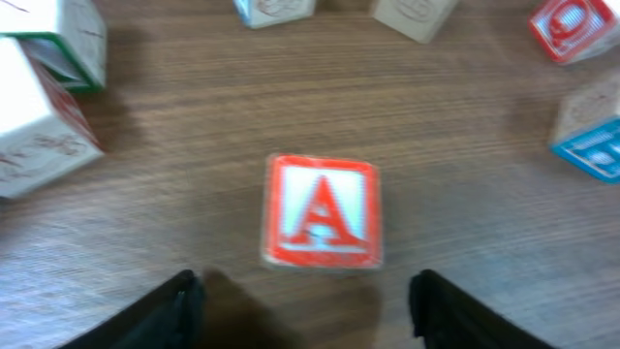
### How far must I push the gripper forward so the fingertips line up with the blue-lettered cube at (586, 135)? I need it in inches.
approximately 1.9in

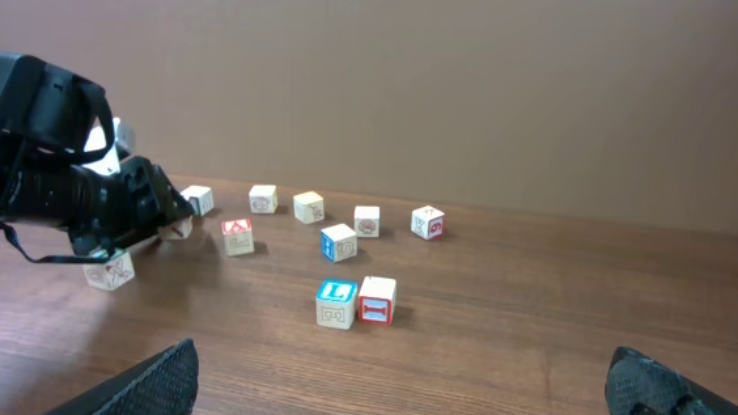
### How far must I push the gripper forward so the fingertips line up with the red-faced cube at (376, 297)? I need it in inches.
approximately 9.4in

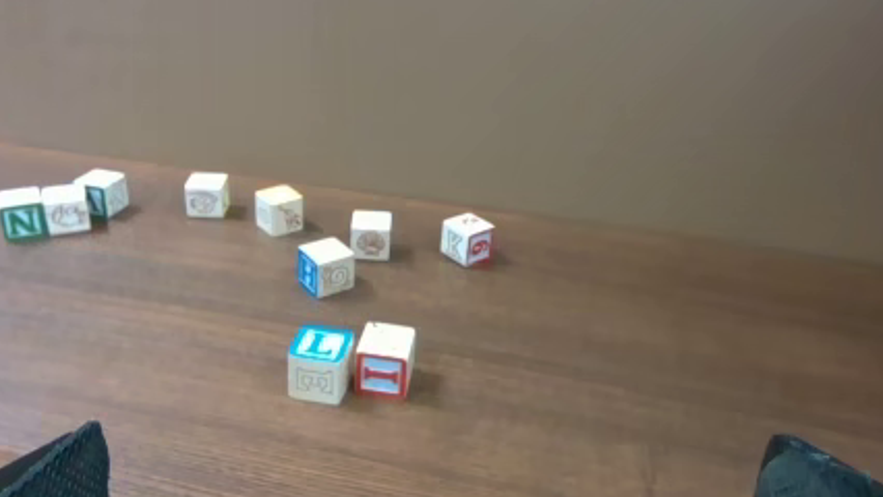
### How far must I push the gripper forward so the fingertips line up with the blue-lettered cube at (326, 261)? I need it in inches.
approximately 13.4in

